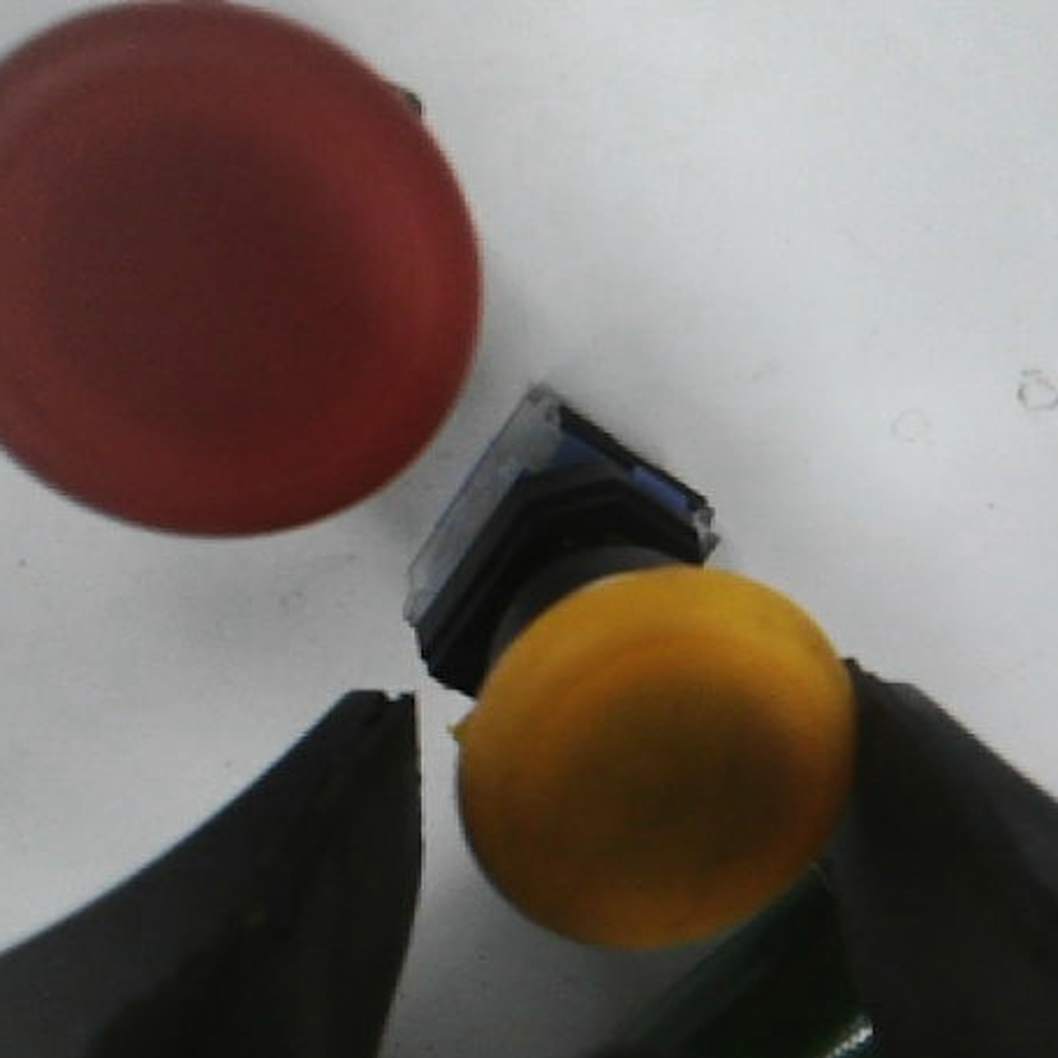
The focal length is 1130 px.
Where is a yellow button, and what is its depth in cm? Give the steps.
Pixel: (656, 765)
Opposite edges: (460, 765), (853, 750)
Size in the image = √((853 - 460)² + (765 - 750)²) = 393 px
Actual size ≈ 3.8 cm
Distance = focal length · actual size / size in the image = 1130 · 3.8 / 393 = 10.9 cm
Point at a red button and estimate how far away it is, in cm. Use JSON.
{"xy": [197, 255], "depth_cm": 8.0}
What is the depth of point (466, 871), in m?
0.188
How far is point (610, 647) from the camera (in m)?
0.101
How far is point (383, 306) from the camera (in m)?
0.084
